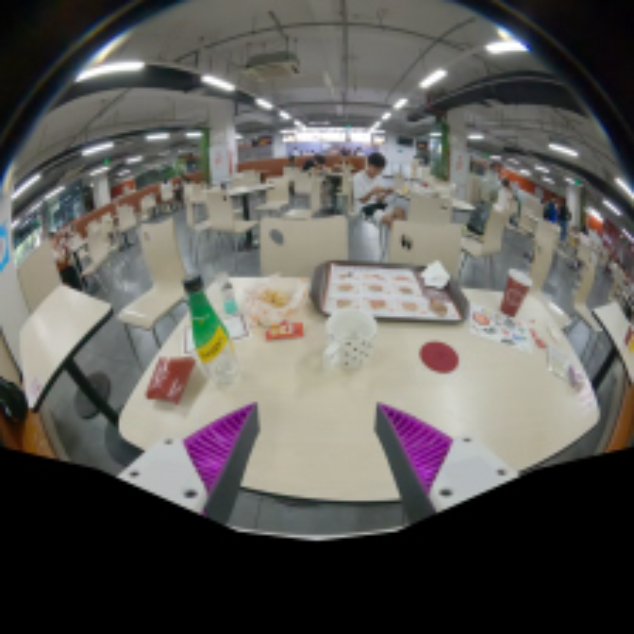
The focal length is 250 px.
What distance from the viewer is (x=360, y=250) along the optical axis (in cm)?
285.0

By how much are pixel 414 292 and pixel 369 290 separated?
13.1cm

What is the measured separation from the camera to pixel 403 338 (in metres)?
0.521

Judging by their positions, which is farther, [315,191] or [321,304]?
[315,191]

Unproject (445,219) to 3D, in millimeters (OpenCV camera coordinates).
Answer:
(996, -754, 1647)

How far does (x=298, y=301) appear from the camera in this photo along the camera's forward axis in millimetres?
562

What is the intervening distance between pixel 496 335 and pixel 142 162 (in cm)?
851.4

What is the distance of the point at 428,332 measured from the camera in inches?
20.94

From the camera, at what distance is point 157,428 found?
13.16 inches

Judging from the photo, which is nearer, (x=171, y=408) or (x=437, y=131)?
(x=171, y=408)

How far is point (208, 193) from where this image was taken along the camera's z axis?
2112mm

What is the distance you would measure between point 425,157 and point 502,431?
8005 mm

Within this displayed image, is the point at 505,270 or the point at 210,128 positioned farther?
the point at 210,128

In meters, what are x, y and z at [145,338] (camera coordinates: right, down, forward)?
(-1.449, 0.190, 1.695)

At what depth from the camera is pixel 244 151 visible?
19.832 ft

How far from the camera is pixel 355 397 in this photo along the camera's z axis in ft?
1.328

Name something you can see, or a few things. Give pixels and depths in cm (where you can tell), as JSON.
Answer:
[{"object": "pale round table", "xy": [312, 411], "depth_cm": 38.4}, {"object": "dark red round coaster", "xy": [440, 358], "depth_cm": 46.7}, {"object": "green bottle", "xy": [205, 318], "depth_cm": 33.9}, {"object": "white spotted mug", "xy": [349, 338]}, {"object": "red box", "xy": [174, 377], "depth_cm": 39.6}]

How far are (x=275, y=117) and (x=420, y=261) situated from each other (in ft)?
24.355
